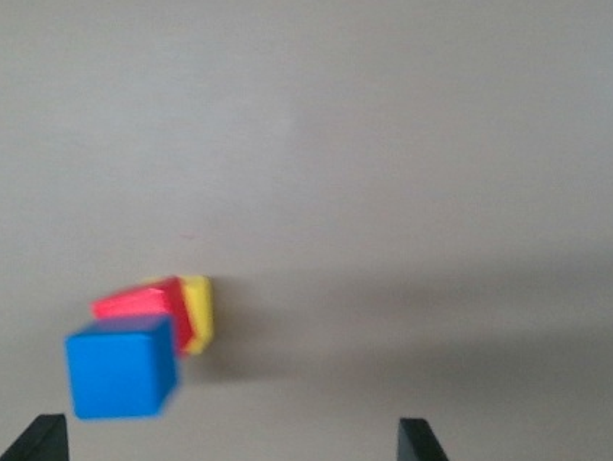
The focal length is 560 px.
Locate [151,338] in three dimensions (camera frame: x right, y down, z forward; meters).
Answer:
(-0.085, 0.059, 0.304)

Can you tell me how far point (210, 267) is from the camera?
0.45 meters

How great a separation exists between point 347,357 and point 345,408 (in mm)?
42

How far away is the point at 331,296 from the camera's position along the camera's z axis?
1.465 ft

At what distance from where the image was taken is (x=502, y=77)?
1.405 ft

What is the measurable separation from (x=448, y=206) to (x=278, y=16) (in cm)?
19.6

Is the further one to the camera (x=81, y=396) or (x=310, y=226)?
(x=310, y=226)

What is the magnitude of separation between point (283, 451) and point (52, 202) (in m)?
0.28

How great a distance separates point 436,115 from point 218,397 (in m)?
0.28

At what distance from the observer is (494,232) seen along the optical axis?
1.435 feet

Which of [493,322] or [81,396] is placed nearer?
[81,396]

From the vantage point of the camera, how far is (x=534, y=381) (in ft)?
1.46

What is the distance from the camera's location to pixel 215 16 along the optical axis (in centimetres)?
43.3

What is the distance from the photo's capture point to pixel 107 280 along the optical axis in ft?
1.49

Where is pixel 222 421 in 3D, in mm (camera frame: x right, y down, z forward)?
(-69, 157, 458)

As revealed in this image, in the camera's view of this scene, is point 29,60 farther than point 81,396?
Yes

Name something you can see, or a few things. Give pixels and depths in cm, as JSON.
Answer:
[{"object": "blue block", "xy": [121, 368], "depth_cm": 30.3}]

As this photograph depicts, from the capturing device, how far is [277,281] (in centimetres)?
44.7
